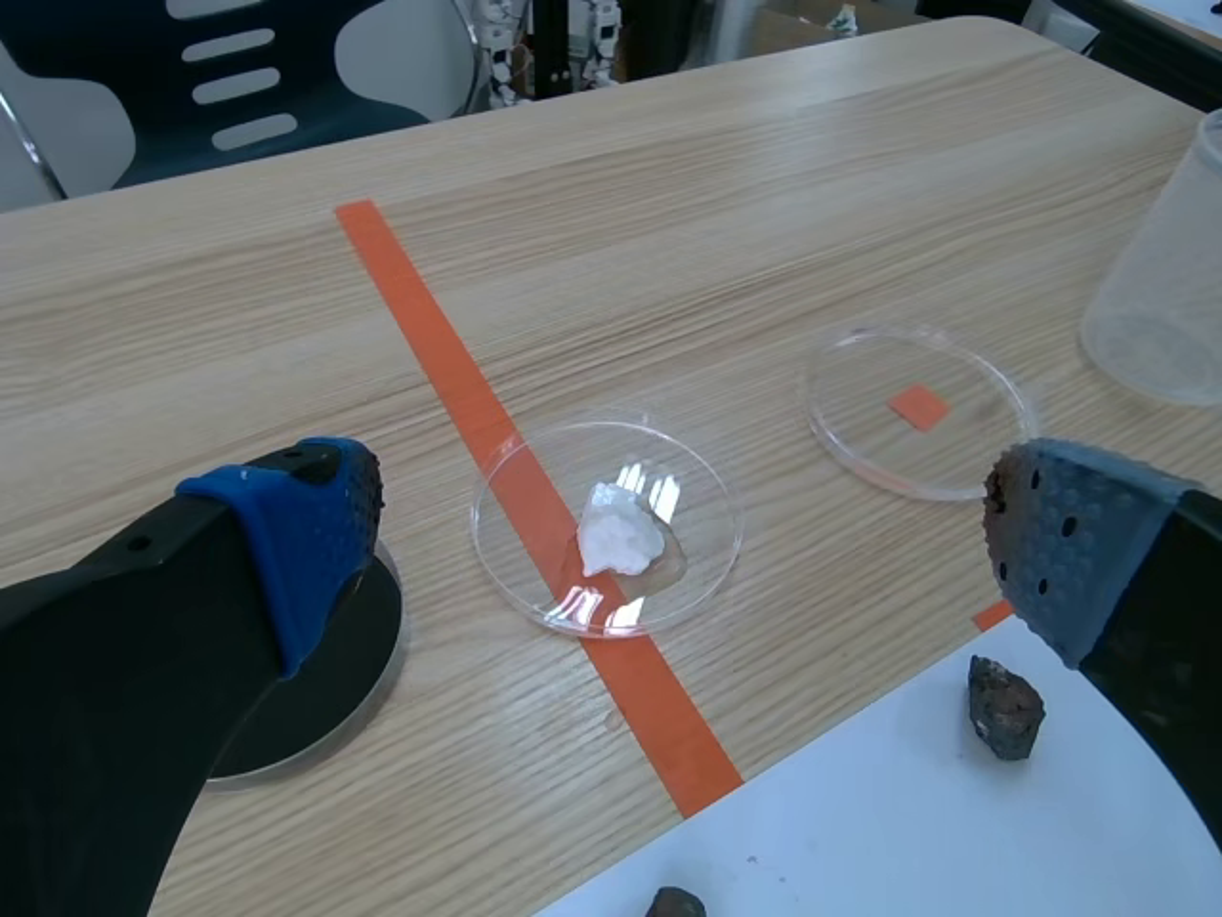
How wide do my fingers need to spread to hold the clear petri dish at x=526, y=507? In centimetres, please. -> 9.2
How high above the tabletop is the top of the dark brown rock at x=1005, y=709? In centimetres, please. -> 2.1
